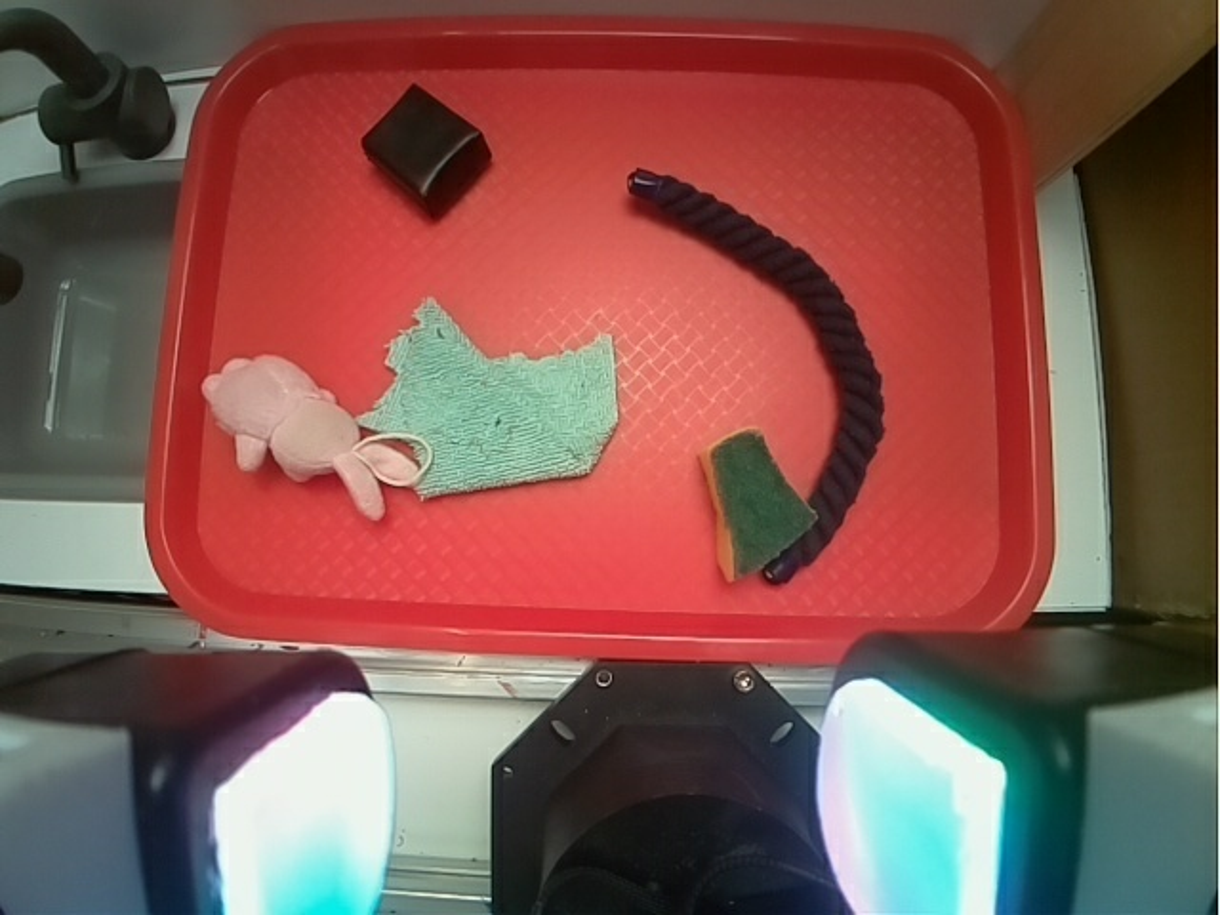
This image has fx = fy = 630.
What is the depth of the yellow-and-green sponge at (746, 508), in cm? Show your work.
True size ≈ 5.4 cm
Opposite edges: (707, 452), (778, 555)
Size in pixels = sqrt((778 - 707)^2 + (555 - 452)^2) = 125 px
Distance from the camera = focal length * true size / size in pixels = 630 * 5.4 / 125 = 27.2 cm
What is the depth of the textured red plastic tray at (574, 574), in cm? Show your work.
True size ≈ 41.1 cm
Opposite edges: (166, 324), (1044, 353)
Size in pixels = sqrt((1044 - 166)^2 + (353 - 324)^2) = 878 px
Distance from the camera = focal length * true size / size in pixels = 630 * 41.1 / 878 = 29.5 cm
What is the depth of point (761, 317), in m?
0.29
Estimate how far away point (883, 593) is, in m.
0.28
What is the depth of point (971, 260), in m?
0.29
